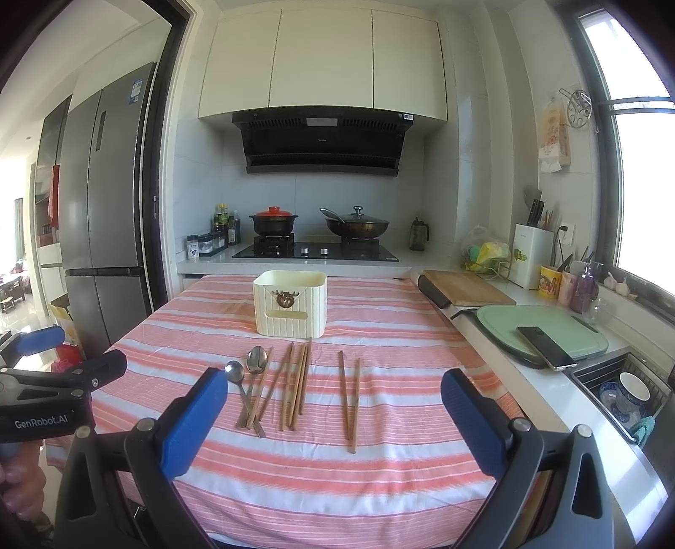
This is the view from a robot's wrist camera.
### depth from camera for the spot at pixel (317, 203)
59.1 inches

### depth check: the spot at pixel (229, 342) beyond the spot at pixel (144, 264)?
no

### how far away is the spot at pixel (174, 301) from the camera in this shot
29.2 inches

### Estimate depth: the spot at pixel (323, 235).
61.5 inches

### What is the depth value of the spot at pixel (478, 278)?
33.5 inches

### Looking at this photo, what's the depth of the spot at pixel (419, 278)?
36.1 inches

